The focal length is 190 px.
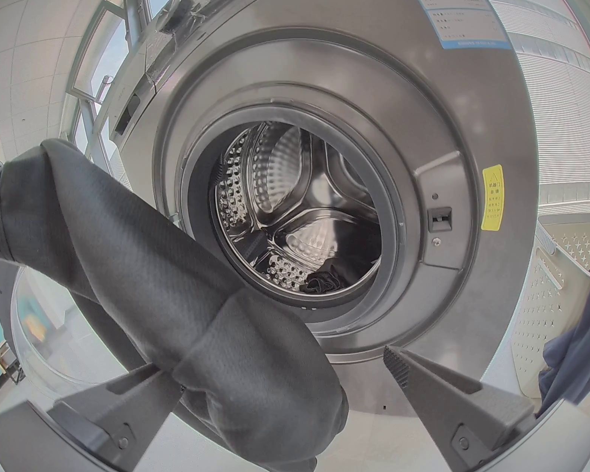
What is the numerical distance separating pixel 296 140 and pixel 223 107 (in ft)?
0.974

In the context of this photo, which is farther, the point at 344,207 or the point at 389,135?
the point at 344,207

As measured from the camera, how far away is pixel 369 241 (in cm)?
49.4

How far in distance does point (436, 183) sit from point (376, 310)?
154mm

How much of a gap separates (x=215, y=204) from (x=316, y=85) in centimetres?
27.1

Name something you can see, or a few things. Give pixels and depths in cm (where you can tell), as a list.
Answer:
- black garment (176,292)
- drum (288,202): 53.3 cm

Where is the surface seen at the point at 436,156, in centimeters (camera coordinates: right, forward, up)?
(11.3, 13.0, 6.5)

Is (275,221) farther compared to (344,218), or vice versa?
(275,221)

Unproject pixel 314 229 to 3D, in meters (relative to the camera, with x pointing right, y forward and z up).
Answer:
(0.053, 0.544, 0.018)

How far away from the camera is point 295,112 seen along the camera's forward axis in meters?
0.158

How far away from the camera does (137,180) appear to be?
308 mm

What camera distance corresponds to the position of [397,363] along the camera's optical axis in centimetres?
8.0

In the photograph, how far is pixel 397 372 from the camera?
0.259 feet

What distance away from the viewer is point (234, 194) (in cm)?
54.1

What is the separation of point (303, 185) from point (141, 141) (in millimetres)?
362

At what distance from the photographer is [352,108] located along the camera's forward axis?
14.5 cm

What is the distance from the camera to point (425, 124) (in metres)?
0.123

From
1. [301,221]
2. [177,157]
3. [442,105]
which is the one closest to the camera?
[442,105]
